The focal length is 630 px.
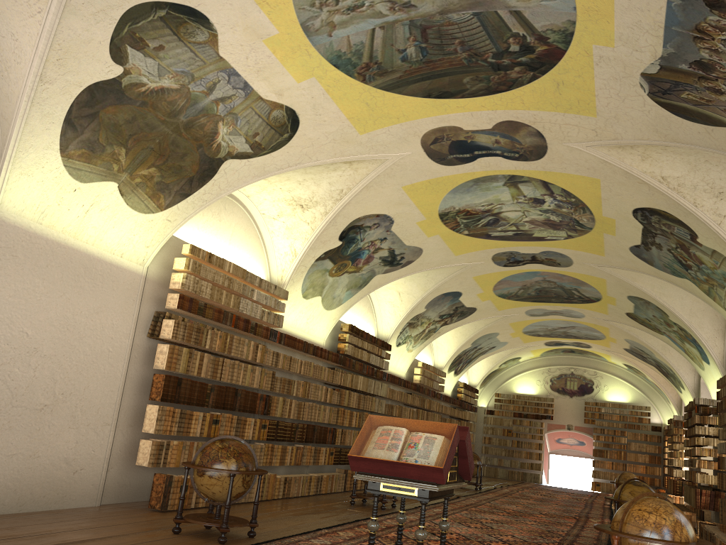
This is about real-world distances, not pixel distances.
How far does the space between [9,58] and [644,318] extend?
20.4 metres

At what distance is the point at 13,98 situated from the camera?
27.7 feet

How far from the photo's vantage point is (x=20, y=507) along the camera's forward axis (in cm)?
921

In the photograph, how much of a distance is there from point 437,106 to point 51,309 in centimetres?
723

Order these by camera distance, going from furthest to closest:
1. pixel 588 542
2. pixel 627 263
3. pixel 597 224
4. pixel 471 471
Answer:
pixel 627 263, pixel 597 224, pixel 588 542, pixel 471 471

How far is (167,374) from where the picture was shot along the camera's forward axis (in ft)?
40.3

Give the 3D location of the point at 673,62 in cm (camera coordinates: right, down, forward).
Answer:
(401, -287, 811)

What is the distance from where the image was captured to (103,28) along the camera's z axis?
821 centimetres

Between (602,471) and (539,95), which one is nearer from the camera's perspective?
(539,95)

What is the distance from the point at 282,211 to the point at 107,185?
5156mm

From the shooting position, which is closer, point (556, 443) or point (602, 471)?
point (602, 471)

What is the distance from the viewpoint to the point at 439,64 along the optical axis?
9.95 metres

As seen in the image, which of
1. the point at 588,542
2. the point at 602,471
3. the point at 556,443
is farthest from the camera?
the point at 556,443

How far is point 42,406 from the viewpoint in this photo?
9.54m

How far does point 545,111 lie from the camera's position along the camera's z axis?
35.3ft

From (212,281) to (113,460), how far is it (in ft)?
12.3

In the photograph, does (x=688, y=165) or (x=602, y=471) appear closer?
(x=688, y=165)

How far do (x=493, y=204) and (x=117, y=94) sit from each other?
30.3 ft

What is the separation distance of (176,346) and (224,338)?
1.48 meters

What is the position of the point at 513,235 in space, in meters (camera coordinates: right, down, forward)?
(4.19, -1.39, 17.50)

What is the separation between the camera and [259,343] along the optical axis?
1485 centimetres

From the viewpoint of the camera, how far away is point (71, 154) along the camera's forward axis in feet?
30.6

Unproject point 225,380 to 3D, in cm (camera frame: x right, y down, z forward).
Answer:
(-284, 196, 1296)
